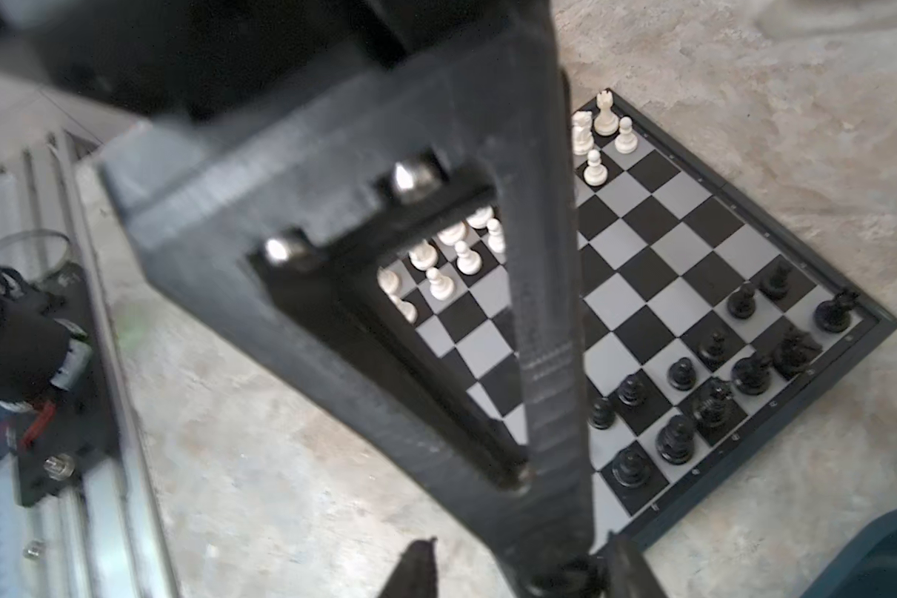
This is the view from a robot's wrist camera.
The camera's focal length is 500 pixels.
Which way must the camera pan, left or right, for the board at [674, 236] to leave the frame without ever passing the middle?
left
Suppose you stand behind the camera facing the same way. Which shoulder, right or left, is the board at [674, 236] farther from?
left
